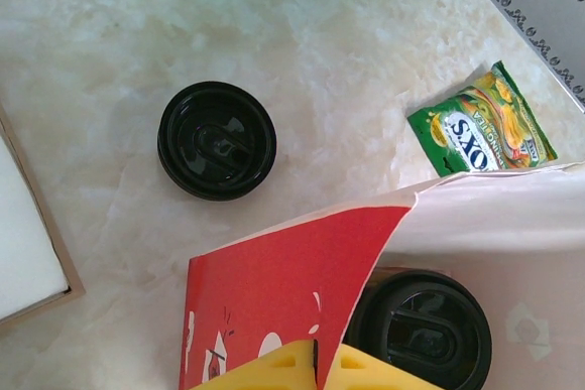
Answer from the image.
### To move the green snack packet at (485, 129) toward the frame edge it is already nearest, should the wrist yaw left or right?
Left

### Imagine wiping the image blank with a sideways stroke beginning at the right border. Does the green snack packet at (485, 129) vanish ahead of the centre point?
Yes

